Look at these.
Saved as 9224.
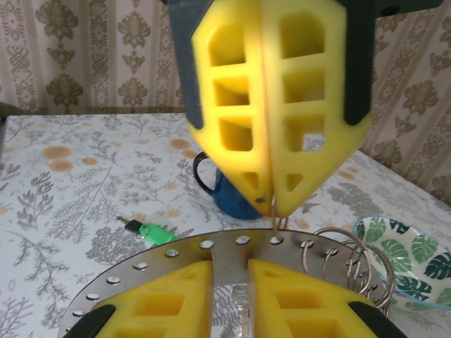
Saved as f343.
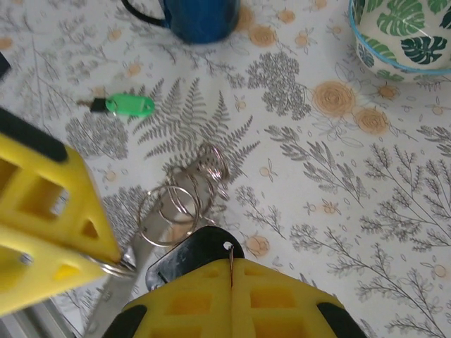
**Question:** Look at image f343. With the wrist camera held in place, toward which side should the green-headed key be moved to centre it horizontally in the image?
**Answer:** Right

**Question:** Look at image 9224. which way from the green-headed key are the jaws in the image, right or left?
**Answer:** Right

